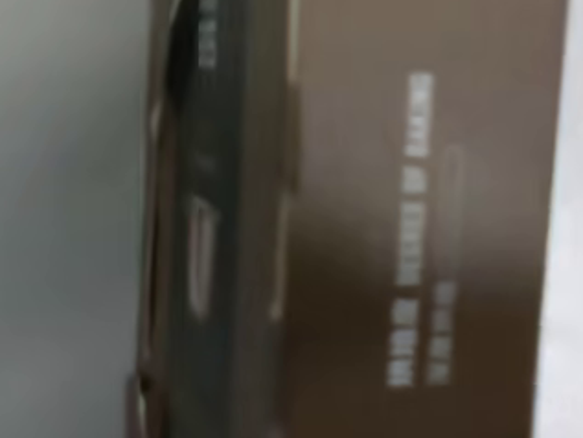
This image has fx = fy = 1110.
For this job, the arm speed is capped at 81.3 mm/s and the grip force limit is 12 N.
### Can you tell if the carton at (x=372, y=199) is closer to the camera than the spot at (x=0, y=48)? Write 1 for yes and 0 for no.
1

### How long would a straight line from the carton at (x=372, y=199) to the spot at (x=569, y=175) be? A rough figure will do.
11 centimeters

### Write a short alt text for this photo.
A blurry close-up of a brown package with pale printed text, beside a dark strip and a plain grey area.

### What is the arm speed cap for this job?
The arm speed is capped at 81.3 mm/s.

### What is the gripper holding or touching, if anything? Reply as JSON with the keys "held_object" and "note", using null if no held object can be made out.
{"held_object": null, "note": "no clear grip or contact can be made out"}

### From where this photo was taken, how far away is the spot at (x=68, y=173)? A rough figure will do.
16 centimeters

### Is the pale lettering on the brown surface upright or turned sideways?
Turned sideways

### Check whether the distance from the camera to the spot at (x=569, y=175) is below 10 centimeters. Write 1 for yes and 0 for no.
0

